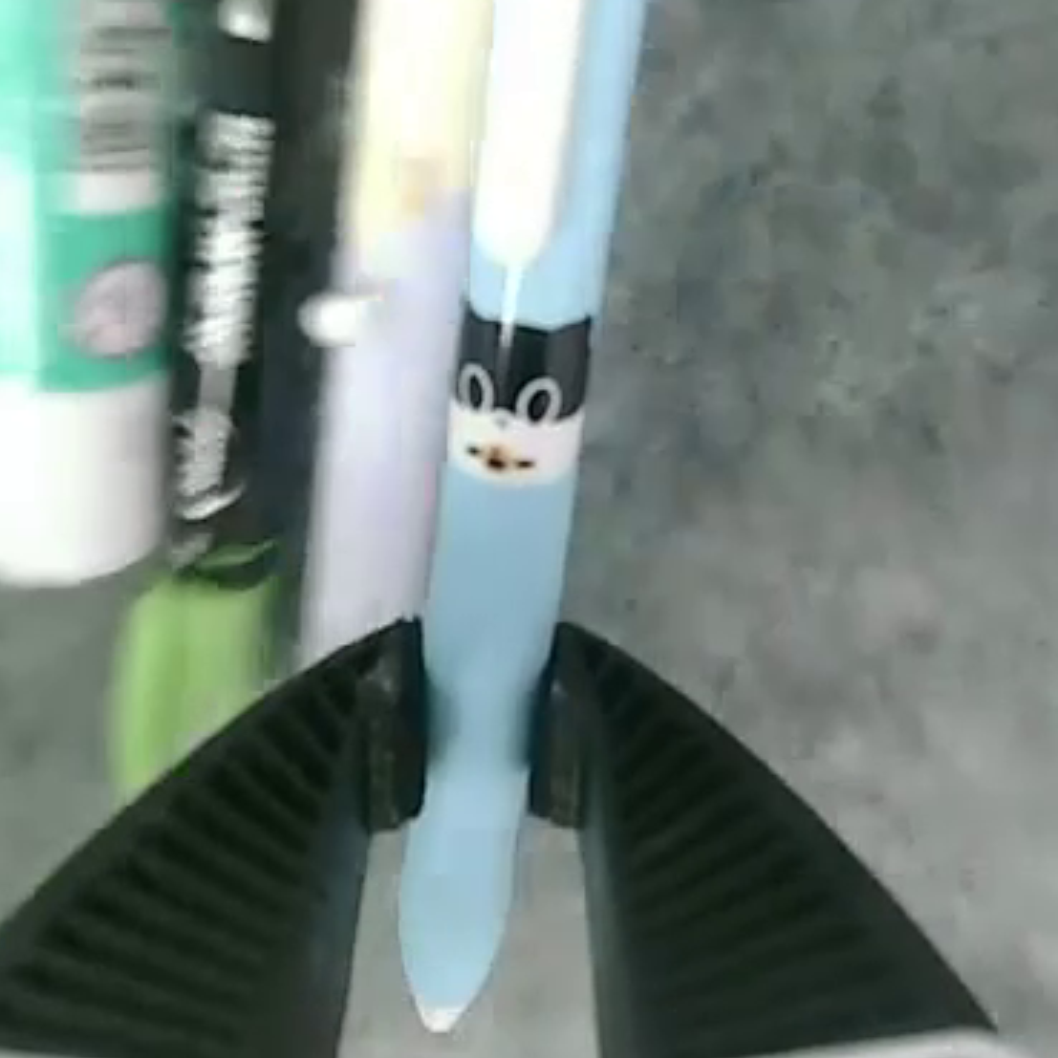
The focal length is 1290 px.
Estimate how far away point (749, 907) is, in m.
0.093
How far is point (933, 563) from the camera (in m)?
0.150
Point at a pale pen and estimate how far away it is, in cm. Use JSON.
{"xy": [399, 147], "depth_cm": 11.9}
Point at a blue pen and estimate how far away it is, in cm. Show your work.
Pixel: (526, 288)
Endpoints: (451, 391), (582, 405)
Size in the image = √((582 - 451)² + (405 - 391)²) = 132 px
True size ≈ 1.2 cm
Distance = focal length · true size / size in the image = 1290 · 1.2 / 132 = 11.7 cm
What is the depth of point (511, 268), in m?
0.110
